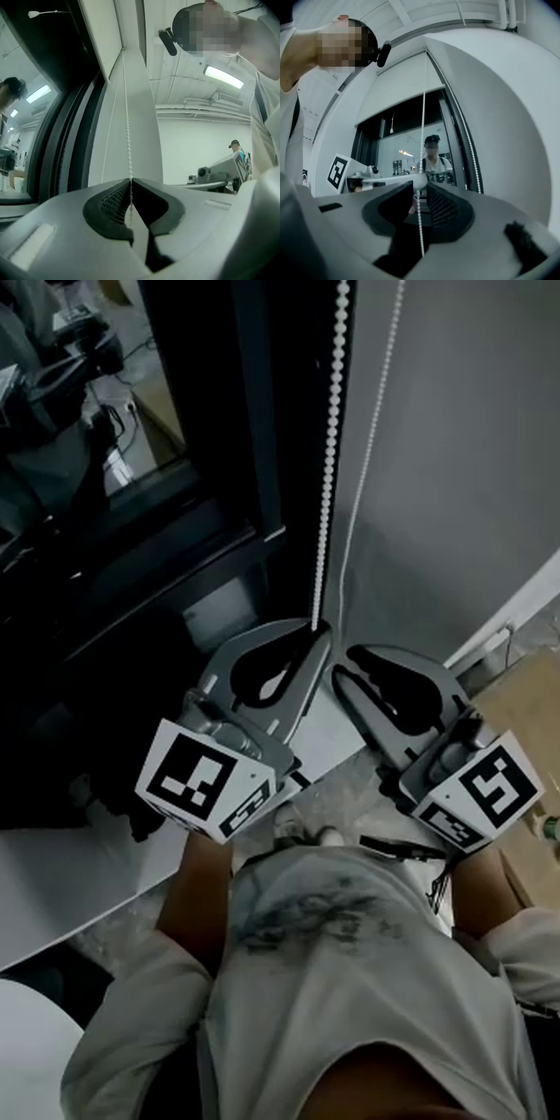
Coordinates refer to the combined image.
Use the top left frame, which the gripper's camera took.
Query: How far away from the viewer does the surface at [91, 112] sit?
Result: Approximately 27.1 centimeters.
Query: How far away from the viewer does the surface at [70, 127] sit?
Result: Approximately 19.6 centimeters.
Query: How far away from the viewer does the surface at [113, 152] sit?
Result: Approximately 25.3 centimeters.
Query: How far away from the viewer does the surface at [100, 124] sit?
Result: Approximately 29.2 centimeters.
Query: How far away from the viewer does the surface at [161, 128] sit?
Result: Approximately 209.4 centimeters.
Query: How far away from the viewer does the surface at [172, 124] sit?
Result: Approximately 214.4 centimeters.
